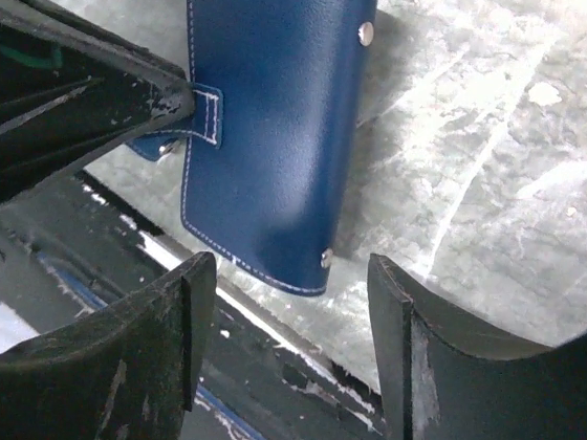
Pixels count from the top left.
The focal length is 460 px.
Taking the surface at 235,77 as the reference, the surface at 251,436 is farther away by 7.6 cm.
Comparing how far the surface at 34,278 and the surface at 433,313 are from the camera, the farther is the surface at 34,278.
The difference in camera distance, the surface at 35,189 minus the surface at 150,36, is -4.7 cm.
